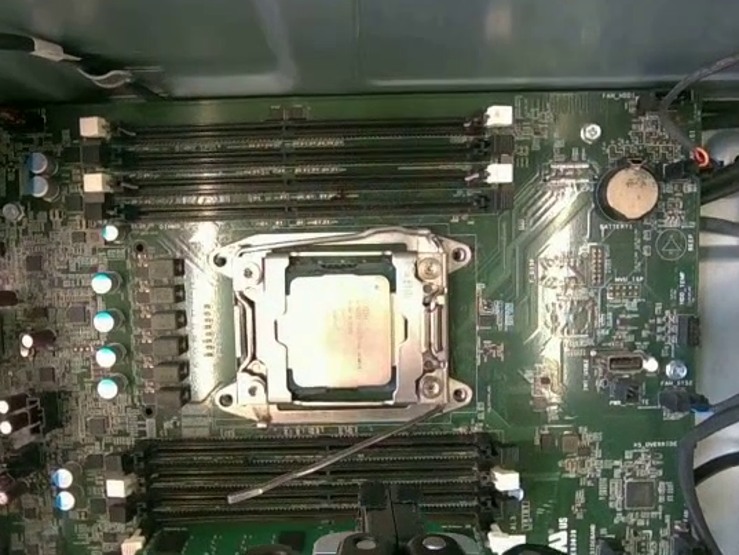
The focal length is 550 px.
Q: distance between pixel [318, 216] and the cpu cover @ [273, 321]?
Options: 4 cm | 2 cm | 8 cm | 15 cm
4 cm
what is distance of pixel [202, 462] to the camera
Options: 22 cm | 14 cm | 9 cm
22 cm
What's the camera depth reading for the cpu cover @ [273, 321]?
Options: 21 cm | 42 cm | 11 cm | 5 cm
21 cm
